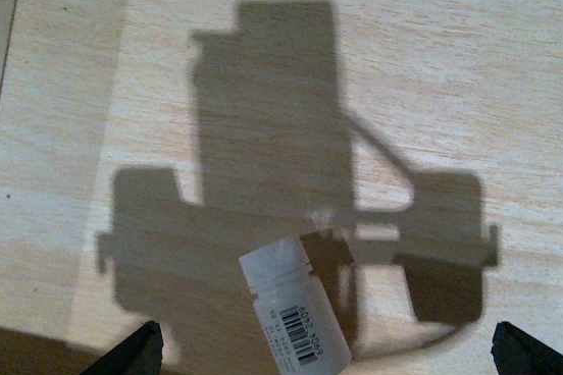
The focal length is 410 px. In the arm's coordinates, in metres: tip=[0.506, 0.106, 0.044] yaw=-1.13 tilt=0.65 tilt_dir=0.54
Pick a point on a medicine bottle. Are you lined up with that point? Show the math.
Medicine bottle: at (294, 314)
Going straight down, the gripper lands at: (322, 324)
Error right in the picture ≈ -0.009 m
Error up in the picture ≈ 0.003 m
Picture right, in the arm's axes = (cos(yaw), sin(yaw)) = (cos(-1.13), sin(-1.13)) = (0.427, -0.904)
Picture up, in the arm's axes = (-sin(yaw), cos(yaw)) = (0.904, 0.427)
Move = error right × picture right + error up × picture up = -0.009 × (0.427, -0.904) + 0.003 × (0.904, 0.427) = (-0.001, 0.009) m
Target = tip + move = (0.506, 0.106) + (-0.001, 0.009) = (0.505, 0.115) m
Length of the move = √((-0.001)² + 0.009²) = 0.009 m
Lined up (within 0.02 m)? 0.009 < 0.02, so yes
